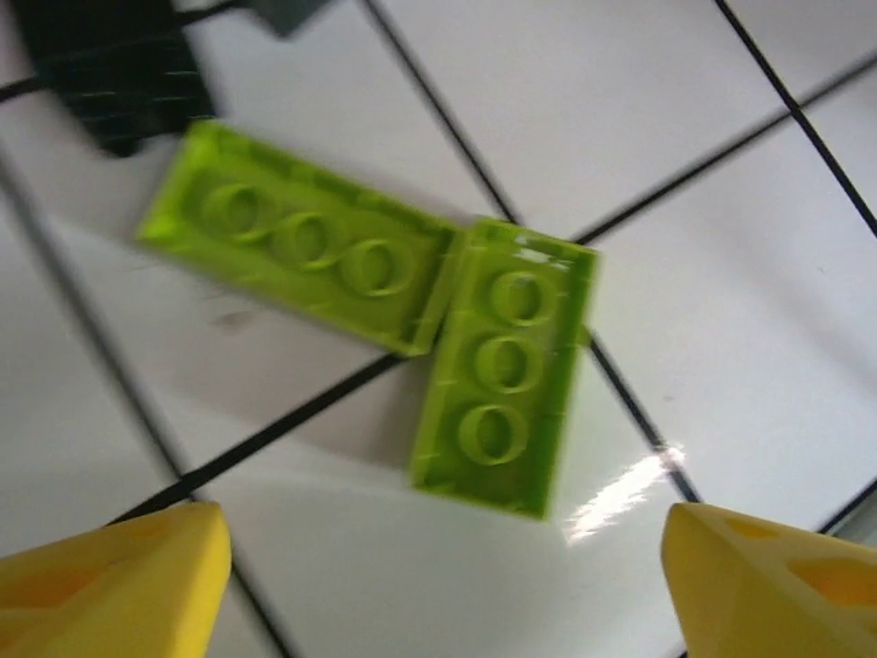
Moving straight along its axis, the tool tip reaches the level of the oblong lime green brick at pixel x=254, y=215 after 5.0 centimetres.
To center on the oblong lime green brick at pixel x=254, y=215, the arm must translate left.
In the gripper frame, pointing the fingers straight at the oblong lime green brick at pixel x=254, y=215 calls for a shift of 4.2 centimetres to the left and 4.2 centimetres up.
